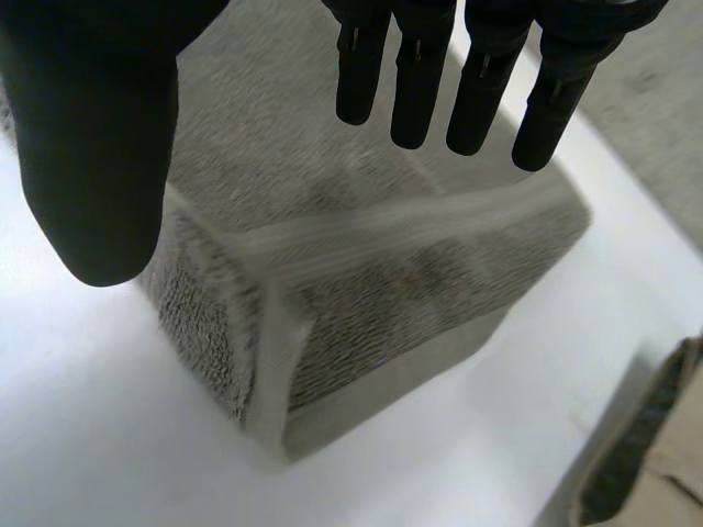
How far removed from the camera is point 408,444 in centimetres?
19.6

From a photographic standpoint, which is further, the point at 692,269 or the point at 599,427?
the point at 692,269

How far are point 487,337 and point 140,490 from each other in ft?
0.620

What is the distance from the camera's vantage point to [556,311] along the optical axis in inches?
11.80

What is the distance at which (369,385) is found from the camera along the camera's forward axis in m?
0.201

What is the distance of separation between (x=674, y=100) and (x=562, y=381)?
1.362ft

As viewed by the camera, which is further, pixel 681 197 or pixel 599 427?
pixel 681 197

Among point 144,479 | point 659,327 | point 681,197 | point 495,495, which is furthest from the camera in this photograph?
point 681,197

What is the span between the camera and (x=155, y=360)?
0.542 ft

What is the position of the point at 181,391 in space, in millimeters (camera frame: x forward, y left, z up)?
(164, 63, -50)

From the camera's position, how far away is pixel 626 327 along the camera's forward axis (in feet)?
1.092

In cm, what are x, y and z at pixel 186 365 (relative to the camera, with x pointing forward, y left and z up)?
(16.9, 6.3, -4.1)

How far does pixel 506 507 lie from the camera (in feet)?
0.668

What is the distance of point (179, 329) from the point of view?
0.559 ft

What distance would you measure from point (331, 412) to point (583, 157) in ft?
1.449

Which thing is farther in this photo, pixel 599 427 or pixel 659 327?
pixel 659 327

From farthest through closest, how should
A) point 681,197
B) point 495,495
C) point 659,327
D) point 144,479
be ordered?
point 681,197 → point 659,327 → point 495,495 → point 144,479

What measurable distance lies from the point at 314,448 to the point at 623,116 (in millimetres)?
557

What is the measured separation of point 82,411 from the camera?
0.485 ft

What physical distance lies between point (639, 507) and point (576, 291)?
0.190 m

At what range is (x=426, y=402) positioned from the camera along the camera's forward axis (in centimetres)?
21.2

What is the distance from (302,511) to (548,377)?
17.2cm

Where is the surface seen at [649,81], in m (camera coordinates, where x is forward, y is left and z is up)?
(0.499, -0.352, 0.208)
